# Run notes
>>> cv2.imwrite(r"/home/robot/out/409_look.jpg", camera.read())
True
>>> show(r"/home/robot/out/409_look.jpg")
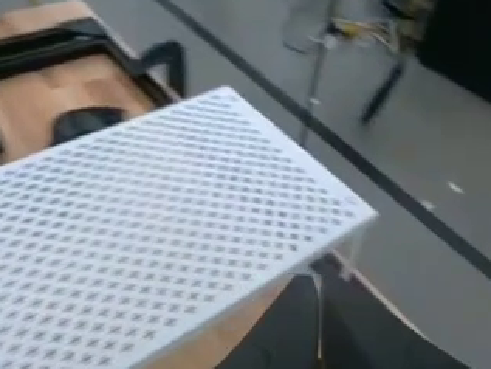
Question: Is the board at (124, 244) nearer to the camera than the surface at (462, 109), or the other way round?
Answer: The board at (124, 244).

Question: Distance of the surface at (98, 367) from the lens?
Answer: 30.7 cm.

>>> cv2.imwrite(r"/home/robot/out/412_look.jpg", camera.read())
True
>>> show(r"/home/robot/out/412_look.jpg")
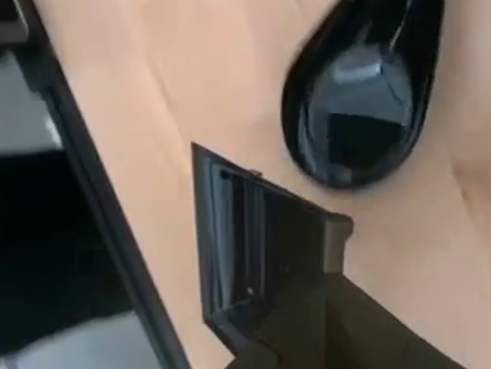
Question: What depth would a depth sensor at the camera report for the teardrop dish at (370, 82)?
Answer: 14.9 cm.

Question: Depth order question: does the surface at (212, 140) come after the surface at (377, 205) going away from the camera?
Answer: Yes.

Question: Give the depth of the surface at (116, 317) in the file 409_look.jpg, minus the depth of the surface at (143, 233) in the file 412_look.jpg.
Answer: 10.1 cm.

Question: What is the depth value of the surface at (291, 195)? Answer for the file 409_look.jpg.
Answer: 42.7 cm.

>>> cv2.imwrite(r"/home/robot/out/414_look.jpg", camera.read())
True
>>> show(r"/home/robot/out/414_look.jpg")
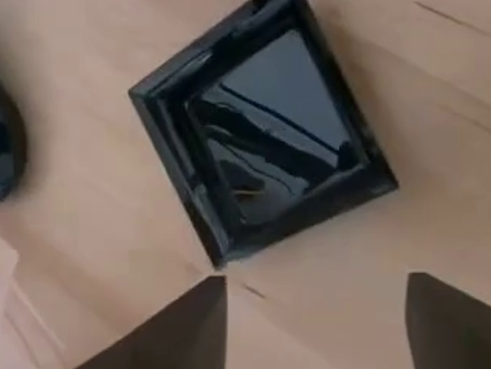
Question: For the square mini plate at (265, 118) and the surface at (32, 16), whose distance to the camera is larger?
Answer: The surface at (32, 16).

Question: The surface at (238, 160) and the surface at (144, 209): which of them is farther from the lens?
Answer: The surface at (144, 209).

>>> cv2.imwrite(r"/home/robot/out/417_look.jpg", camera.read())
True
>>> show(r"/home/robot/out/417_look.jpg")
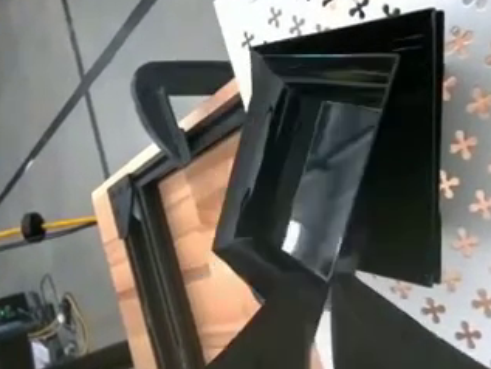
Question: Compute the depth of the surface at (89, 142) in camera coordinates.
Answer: 280.8 cm.

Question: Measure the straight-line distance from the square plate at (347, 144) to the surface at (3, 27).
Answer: 415.6 cm.

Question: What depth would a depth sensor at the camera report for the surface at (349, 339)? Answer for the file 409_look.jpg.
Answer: 7.8 cm.

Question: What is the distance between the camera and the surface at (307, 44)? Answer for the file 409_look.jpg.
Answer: 257.6 cm.

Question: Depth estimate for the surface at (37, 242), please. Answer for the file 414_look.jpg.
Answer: 21.6 cm.

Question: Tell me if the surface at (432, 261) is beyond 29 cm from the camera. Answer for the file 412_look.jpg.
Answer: No.

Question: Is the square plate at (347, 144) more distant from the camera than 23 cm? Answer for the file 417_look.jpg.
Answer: No.

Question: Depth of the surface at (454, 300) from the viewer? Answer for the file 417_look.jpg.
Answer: 13.2 cm.

